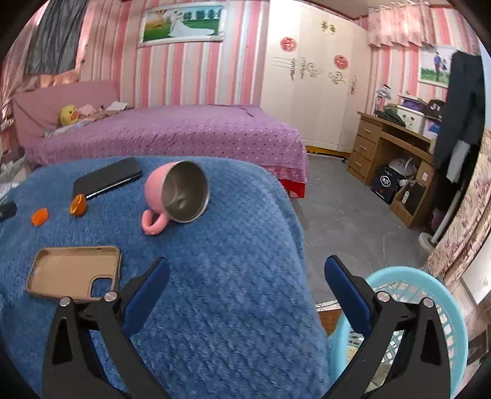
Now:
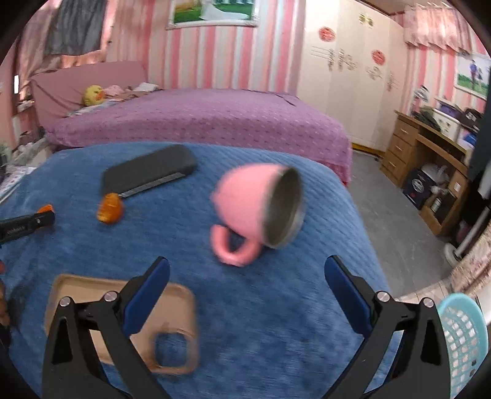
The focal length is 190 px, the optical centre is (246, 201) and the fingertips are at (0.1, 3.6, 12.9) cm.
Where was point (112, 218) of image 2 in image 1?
[78, 210]
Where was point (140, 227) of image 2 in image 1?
[97, 217]
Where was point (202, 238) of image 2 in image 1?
[137, 220]
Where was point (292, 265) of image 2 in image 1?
[192, 233]
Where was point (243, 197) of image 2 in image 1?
[155, 185]
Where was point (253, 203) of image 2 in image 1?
[159, 187]
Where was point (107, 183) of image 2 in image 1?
[76, 188]
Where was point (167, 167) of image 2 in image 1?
[121, 175]
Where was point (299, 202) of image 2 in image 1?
[206, 189]
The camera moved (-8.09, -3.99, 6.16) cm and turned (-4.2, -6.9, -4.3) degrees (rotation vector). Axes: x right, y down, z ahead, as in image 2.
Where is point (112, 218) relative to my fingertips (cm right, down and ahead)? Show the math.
In image 1: (78, 210)
Lens distortion: too large to triangulate
Depth ≈ 18.4 cm
Right of the camera ≈ -16.0 cm
Down from the camera ≈ 2.0 cm
Offset = (right, down, depth) - fingertips = (-16.0, 2.0, 18.4) - (0.1, 3.6, 12.9) = (-16.1, -1.6, 5.5) cm
Between the fingers? no
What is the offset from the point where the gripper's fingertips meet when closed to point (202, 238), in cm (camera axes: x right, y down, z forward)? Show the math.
In image 1: (137, 220)
Lens distortion: significant, but it mostly cancels in the depth
With the camera's turn undone = (137, 220) rotated by (4.2, 6.9, 4.3) degrees = (165, 198)
Disparity in y = 198 - 238 = -40 px
Pixels from centre = 198 - 201 = -3 px
Depth = (focal length × move down - pixels from centre × move ahead) / disparity = (190 × (-3.99) - (-3) × 6.16) / (-40) = (-758.1 - (-18.48)) / (-40) = -739.62 / (-40) = 18.5 cm
Right of the camera ≈ -4.4 cm
Down from the camera ≈ 3.8 cm
Offset = (right, down, depth) - fingertips = (-4.4, 3.8, 18.5) - (0.1, 3.6, 12.9) = (-4.5, 0.2, 5.6) cm
Between the fingers? no
